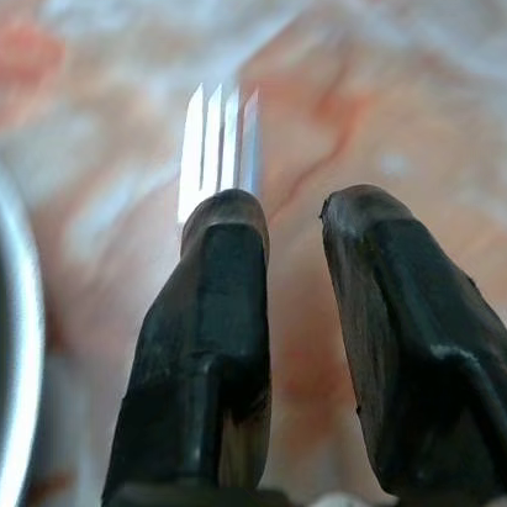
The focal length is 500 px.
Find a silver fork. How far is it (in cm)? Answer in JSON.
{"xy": [221, 148], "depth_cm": 16.2}
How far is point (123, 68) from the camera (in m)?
0.182
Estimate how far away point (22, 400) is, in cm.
9.2
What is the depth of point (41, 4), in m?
0.199
